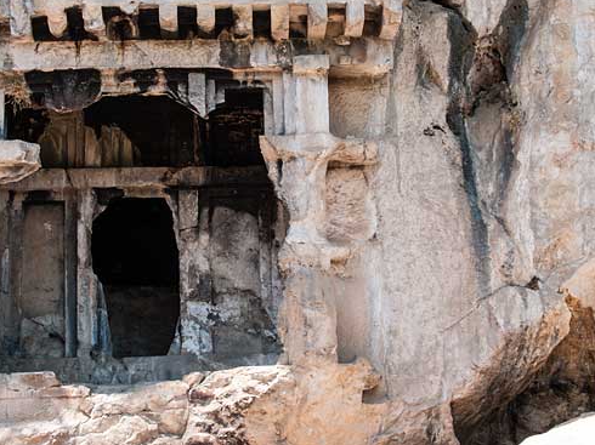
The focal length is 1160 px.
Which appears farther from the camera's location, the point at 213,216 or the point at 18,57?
the point at 213,216

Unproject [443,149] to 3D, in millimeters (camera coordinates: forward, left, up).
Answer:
(9023, -1129, 562)

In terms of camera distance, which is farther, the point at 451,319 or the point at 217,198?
the point at 217,198

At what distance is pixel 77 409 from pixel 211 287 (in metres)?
2.45

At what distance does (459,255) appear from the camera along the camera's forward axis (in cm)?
874

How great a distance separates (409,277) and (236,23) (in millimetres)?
2268

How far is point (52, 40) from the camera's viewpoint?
8.59m

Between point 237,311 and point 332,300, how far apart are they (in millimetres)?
2064

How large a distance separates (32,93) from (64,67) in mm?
329

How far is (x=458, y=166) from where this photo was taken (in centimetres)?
899

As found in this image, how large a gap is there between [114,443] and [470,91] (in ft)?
12.7

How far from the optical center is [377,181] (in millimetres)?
8874

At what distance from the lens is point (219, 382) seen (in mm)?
7955

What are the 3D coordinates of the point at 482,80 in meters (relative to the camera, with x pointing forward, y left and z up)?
(9.26, -1.47, 1.12)

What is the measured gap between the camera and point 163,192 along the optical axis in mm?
10421

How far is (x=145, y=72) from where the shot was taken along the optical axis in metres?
8.63

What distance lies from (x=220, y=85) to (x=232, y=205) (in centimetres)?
195

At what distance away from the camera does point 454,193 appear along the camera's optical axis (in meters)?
8.90

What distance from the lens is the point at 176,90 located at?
339 inches

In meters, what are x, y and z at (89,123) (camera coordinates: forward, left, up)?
(10.57, 1.90, 0.91)

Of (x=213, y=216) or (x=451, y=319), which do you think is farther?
(x=213, y=216)
